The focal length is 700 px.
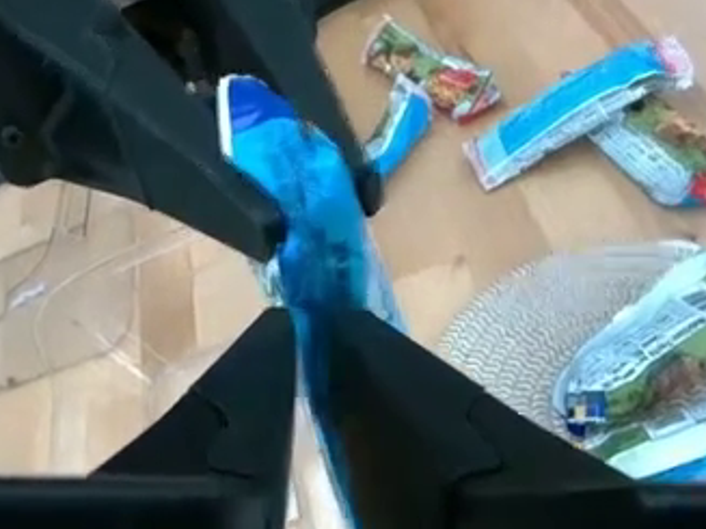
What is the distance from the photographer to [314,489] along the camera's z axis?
1.303 feet

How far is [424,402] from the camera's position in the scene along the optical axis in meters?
0.077

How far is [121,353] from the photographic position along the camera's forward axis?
19.80 inches

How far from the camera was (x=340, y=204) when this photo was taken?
0.342 ft

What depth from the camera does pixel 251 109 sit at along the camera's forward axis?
0.108 metres

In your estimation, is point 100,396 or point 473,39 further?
point 473,39

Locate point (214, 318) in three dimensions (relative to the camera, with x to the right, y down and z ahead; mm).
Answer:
(-99, 38, 490)

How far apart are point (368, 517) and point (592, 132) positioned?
1.316 ft

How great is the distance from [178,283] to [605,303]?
0.293 metres

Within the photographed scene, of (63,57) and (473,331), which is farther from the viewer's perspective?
(473,331)

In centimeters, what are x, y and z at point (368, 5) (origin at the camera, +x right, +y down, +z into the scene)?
(1.2, -23.3, 62.8)

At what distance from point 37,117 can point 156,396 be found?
363mm

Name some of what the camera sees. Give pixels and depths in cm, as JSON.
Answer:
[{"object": "blue bar", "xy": [316, 227], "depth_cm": 10.4}]

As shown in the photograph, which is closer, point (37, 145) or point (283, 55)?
point (283, 55)

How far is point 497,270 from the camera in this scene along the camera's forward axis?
1.419 feet

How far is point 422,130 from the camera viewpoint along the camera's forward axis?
512mm

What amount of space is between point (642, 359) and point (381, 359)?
288 millimetres

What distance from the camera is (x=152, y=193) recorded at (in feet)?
0.402
